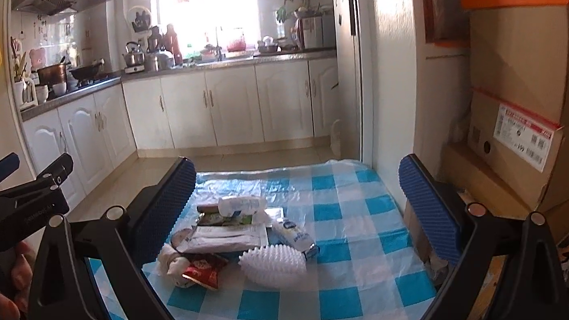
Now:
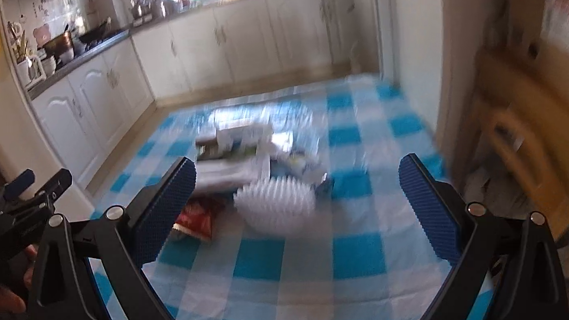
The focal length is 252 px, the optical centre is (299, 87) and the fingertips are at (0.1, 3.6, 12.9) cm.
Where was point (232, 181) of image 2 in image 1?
[235, 244]
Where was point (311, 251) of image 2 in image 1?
[302, 300]
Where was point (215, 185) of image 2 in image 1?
[219, 246]
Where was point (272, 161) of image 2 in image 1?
[268, 229]
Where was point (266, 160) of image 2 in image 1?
[263, 229]
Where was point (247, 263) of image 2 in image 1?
[248, 308]
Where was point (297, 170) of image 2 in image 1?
[290, 239]
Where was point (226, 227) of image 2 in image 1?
[229, 281]
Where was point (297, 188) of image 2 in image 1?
[292, 253]
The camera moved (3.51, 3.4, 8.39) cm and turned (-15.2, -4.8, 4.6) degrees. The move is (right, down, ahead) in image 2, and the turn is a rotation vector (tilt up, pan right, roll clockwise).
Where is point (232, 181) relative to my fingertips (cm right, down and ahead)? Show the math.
Match in image 1: (235, 244)
Lens distortion: too large to triangulate
Depth: about 32.9 cm
Right of the camera: about -9.6 cm
Down from the camera: about 13.2 cm
Offset = (right, down, depth) - fingertips = (-9.6, 13.2, 32.9) - (0.1, 3.6, 12.9) = (-9.7, 9.6, 20.0) cm
Is that point where the fingertips would close? no
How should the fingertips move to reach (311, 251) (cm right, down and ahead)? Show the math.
Match in image 1: (302, 300)
Lens distortion: too large to triangulate
Depth: about 23.8 cm
Right of the camera: about 1.3 cm
Down from the camera: about 18.3 cm
Offset = (right, down, depth) - fingertips = (1.3, 18.3, 23.8) - (0.1, 3.6, 12.9) = (1.2, 14.7, 10.9) cm
Is that point where the fingertips would close? no
